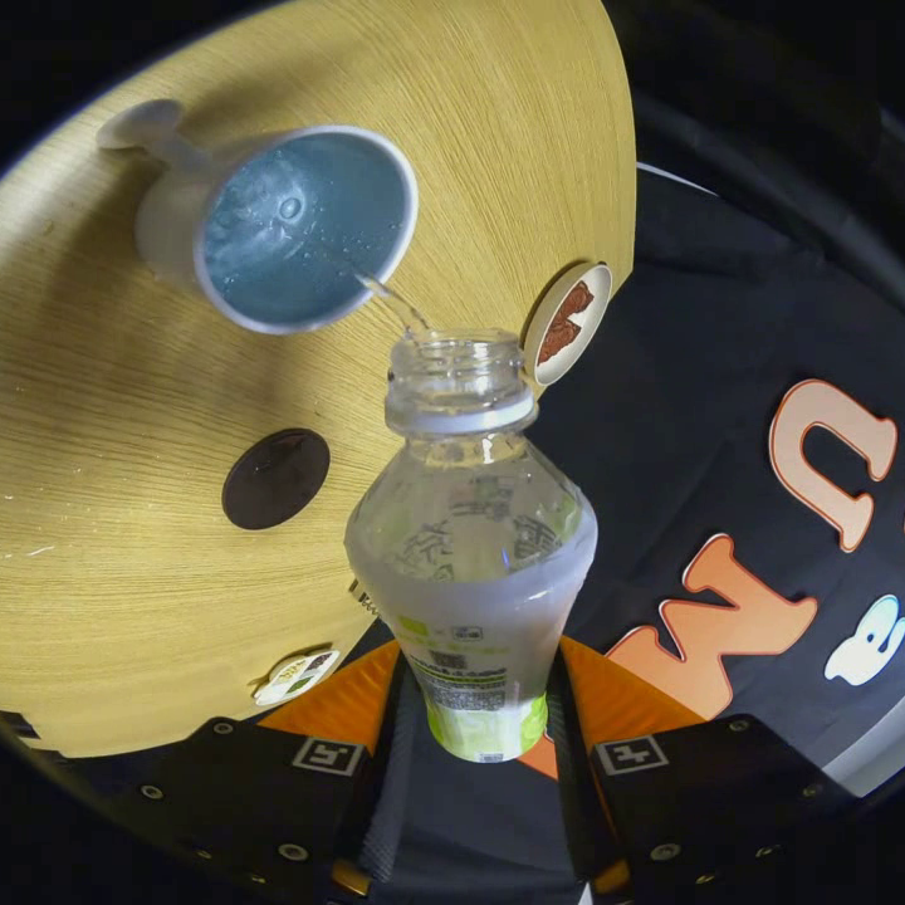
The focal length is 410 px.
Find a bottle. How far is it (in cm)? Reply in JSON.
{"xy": [474, 553], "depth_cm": 8.1}
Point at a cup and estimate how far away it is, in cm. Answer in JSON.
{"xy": [285, 226], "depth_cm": 14.4}
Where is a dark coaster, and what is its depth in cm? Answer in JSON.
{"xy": [277, 478], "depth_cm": 31.9}
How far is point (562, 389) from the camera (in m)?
0.721
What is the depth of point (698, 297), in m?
0.698
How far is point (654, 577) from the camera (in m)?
0.612
